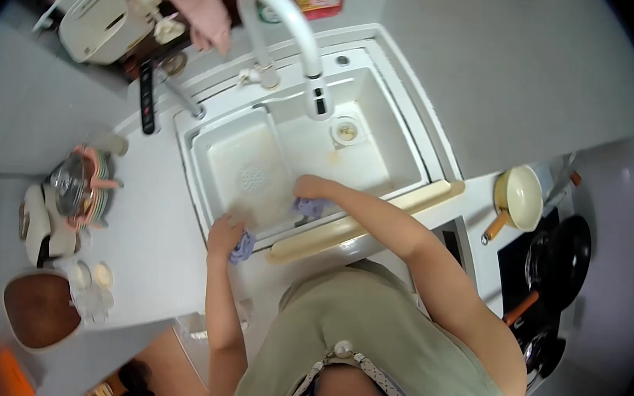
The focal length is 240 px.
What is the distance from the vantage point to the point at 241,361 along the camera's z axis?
1.092 feet

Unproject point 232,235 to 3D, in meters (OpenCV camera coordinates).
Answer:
(-0.181, 0.080, 0.488)

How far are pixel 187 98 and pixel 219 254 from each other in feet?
1.316

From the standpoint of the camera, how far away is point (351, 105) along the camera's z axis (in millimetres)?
846

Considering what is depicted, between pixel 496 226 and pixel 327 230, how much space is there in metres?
0.421

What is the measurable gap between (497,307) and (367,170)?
0.646 metres

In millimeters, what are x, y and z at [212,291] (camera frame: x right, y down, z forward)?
(-199, 176, 399)

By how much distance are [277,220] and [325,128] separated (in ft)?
1.146

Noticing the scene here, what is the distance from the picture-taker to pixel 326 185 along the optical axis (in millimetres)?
470

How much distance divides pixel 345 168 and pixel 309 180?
0.937ft

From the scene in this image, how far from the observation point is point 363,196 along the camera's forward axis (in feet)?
1.412

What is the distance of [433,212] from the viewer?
1.881ft

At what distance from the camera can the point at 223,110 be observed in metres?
0.587

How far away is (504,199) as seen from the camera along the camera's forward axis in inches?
20.05

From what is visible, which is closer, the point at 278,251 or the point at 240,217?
the point at 278,251

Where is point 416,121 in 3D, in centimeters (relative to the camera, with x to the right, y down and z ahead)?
(26.8, -20.7, 58.2)

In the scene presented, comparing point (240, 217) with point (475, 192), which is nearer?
point (475, 192)

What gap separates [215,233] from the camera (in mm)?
475

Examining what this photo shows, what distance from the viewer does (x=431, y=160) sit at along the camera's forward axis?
0.574m

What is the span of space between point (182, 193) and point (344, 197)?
0.415 meters
